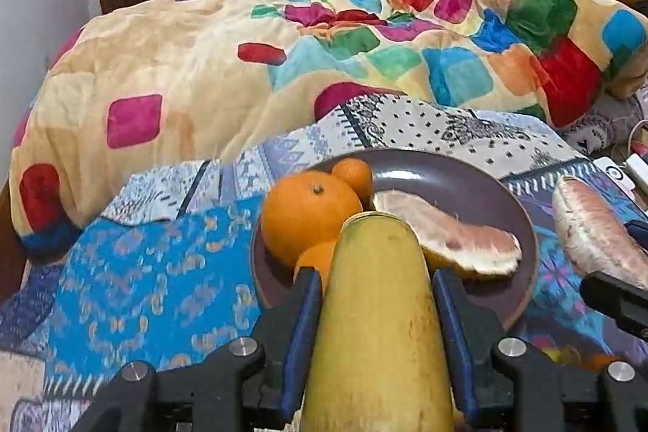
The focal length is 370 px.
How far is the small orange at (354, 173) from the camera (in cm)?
26.3
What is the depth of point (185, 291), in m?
0.22
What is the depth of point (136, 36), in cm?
52.7
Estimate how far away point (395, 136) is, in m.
0.43
